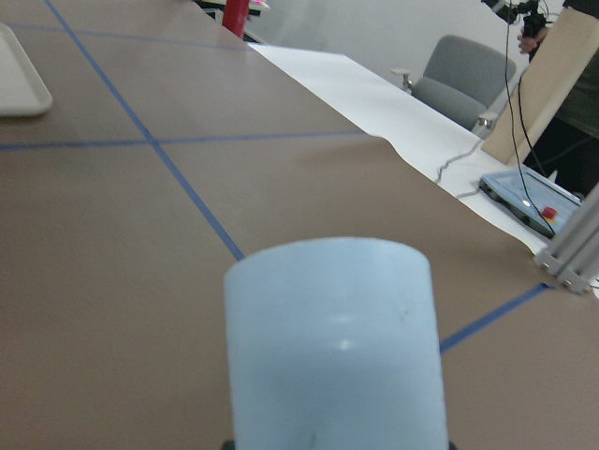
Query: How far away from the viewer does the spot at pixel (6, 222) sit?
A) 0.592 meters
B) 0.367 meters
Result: B
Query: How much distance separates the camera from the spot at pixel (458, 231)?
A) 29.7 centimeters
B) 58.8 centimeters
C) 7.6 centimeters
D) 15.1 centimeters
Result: B
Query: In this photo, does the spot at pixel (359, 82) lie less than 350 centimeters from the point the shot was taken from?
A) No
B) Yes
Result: B
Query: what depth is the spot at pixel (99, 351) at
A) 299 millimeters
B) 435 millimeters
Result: A
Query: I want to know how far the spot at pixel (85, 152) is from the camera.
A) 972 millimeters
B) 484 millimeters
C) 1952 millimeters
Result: B
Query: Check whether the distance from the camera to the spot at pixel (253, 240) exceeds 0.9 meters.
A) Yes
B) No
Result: B
